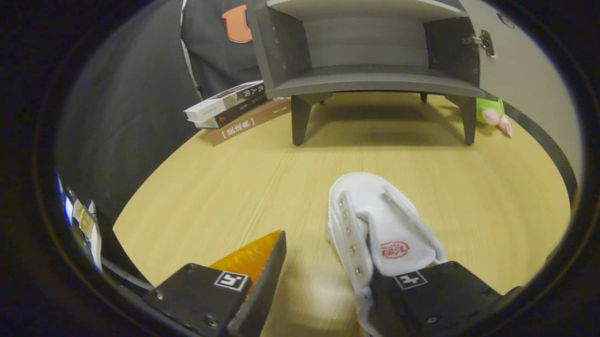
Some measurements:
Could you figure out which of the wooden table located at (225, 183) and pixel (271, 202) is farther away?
the wooden table located at (225, 183)
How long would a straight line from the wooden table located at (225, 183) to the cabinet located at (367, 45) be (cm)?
51.9 cm
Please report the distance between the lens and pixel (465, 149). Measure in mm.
222 mm
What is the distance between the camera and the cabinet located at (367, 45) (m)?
0.341 m
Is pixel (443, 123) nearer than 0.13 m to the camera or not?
no
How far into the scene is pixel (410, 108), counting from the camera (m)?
0.392 m
